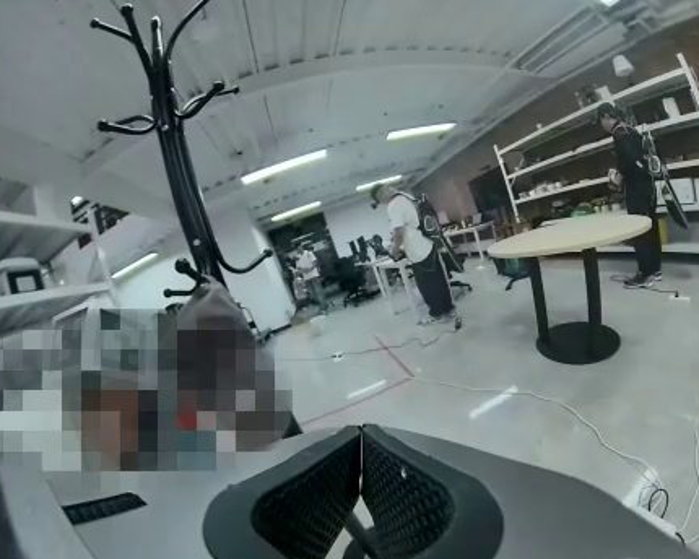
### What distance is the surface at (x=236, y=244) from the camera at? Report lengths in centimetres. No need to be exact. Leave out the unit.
466

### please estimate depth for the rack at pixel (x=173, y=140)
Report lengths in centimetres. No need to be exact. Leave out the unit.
39

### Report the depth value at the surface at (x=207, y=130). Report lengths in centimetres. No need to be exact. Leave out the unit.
231

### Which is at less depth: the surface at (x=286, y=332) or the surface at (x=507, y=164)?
surface at (x=507, y=164)

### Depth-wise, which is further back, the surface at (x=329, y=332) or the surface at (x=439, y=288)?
surface at (x=329, y=332)

